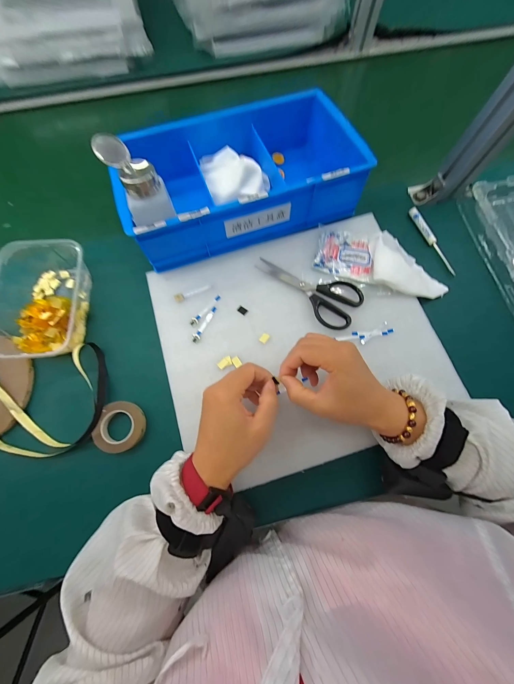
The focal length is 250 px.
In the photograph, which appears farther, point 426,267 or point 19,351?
point 426,267

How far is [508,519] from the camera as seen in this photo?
248 millimetres

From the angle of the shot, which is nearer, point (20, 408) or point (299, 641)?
point (299, 641)

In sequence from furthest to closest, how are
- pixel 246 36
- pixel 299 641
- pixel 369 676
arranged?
pixel 246 36 → pixel 299 641 → pixel 369 676

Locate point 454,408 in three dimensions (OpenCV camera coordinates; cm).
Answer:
(22.9, 7.7, 29.3)

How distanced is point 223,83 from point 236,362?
2.385ft

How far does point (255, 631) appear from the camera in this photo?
19.7cm

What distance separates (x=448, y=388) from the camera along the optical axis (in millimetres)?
332

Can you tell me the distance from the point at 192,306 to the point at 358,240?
27.6 centimetres

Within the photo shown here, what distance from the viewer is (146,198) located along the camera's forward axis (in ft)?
0.998

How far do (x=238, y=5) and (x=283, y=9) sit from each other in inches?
4.13

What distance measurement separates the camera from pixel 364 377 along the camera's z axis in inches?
10.41

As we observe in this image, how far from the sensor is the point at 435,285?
1.262 ft

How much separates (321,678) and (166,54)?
3.195 feet

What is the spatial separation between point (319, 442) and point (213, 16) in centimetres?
84.0

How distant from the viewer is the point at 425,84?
517 mm

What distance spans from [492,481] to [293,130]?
0.583 meters

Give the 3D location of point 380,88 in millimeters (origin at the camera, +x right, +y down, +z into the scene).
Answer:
(289, -592, 590)

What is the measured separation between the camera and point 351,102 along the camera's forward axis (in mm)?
644

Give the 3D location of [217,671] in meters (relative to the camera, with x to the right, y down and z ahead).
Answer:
(-0.029, 0.243, 0.186)

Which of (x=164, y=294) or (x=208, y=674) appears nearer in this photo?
(x=208, y=674)

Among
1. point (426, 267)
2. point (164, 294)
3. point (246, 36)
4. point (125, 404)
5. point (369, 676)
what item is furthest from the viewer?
point (246, 36)

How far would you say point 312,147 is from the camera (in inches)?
18.21
